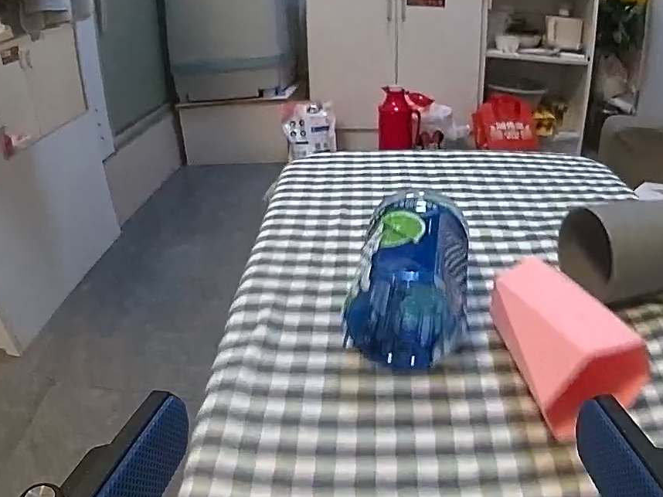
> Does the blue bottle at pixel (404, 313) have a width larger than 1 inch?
yes
